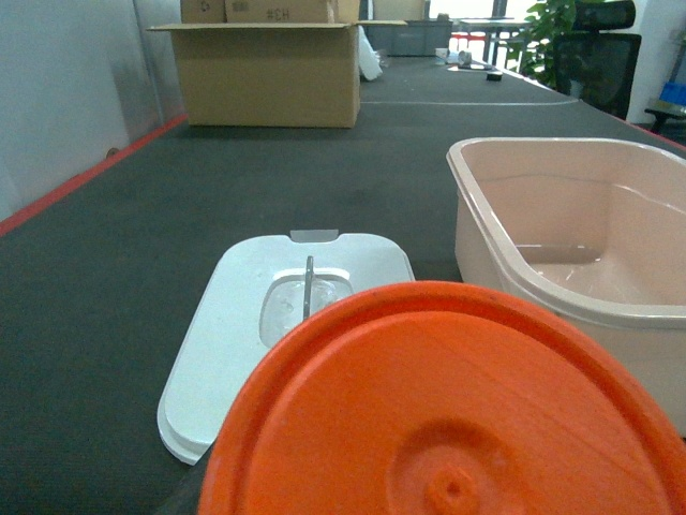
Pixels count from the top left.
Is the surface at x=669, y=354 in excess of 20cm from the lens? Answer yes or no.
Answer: yes
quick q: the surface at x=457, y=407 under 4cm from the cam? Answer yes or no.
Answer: no
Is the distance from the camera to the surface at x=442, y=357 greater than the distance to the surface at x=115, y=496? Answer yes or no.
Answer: no
